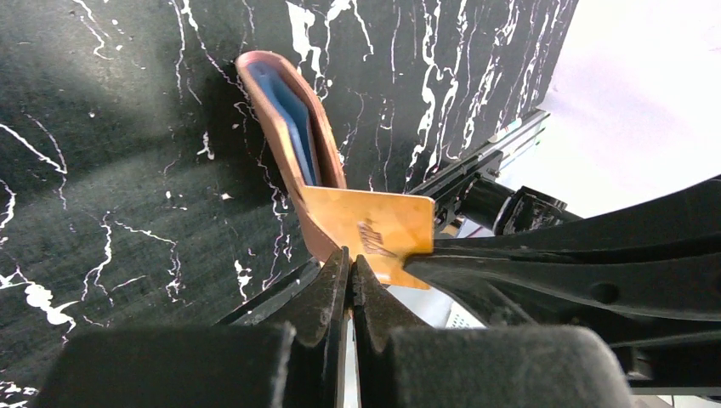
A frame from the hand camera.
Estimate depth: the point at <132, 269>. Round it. 19 cm
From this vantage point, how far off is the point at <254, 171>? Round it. 23 cm
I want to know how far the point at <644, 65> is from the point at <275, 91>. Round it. 61 cm
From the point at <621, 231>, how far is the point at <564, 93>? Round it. 59 cm
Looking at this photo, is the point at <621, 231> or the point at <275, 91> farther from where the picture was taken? the point at <275, 91>
